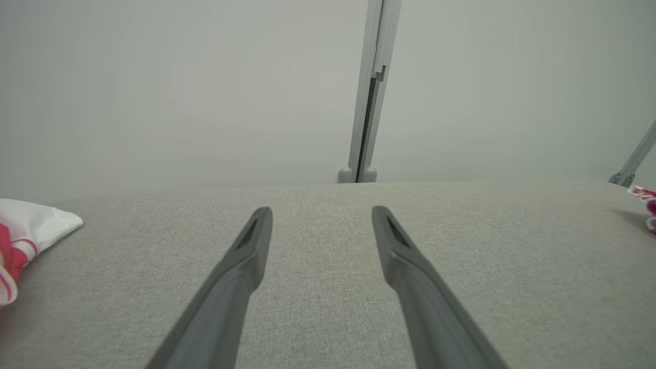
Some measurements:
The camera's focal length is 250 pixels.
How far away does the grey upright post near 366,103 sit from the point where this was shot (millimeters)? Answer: Roughly 638 millimeters from the viewpoint.
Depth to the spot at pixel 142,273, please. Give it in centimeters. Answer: Roughly 21.4 centimeters from the viewpoint.
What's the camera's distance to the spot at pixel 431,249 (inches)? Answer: Its depth is about 10.1 inches.
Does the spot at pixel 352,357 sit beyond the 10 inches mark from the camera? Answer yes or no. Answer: no
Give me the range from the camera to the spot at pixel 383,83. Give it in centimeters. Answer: Maybe 61.2 centimeters.
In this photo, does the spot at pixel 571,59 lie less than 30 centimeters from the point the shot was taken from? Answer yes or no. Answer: no
